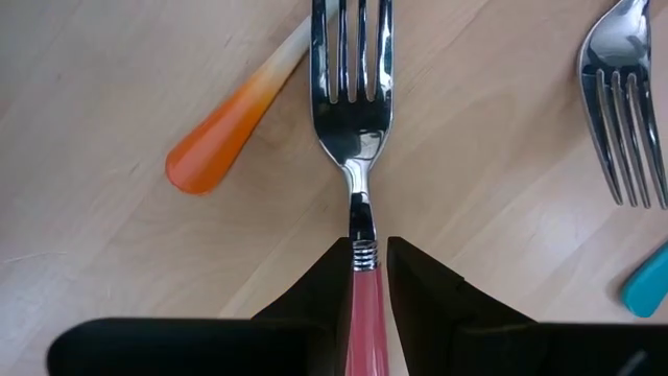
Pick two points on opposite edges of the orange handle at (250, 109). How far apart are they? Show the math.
Physical span ≈ 5.9 cm
Opposite edges: (175, 185), (302, 58)
Span in pixels = √((302 − 175)² + (185 − 58)²) = 180 px
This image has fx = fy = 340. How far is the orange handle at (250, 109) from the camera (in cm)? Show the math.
Distance from the camera = focal length × physical span ÷ span in pixels = 340 × 5.9 ÷ 180 = 11.1 cm
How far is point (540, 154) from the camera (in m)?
0.124
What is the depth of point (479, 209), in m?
0.128
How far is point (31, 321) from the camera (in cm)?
12.4
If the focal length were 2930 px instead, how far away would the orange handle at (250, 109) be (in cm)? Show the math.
Distance from the camera = focal length × physical span ÷ span in pixels = 2930 × 5.9 ÷ 180 = 96.0 cm
